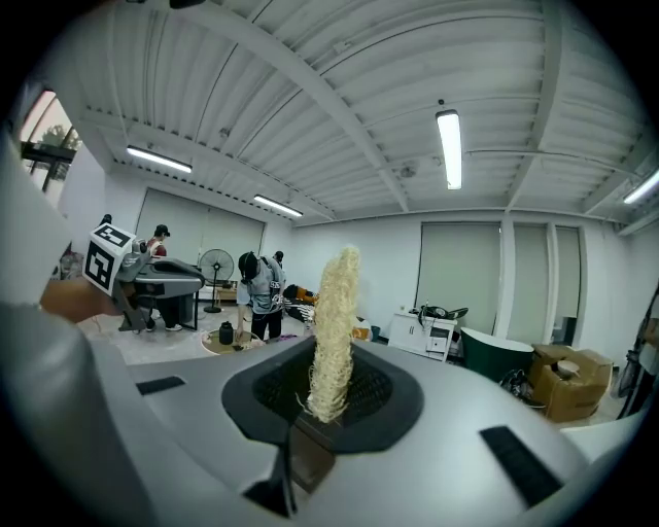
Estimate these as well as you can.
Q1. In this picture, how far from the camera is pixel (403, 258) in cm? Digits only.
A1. 310

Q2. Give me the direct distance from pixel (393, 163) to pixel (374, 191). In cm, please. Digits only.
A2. 104

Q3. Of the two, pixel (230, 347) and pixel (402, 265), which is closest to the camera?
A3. pixel (230, 347)

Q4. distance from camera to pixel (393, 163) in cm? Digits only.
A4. 178

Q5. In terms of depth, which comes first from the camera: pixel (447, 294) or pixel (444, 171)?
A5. pixel (444, 171)

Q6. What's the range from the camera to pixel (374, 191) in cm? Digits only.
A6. 282

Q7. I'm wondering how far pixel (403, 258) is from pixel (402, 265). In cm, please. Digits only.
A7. 13

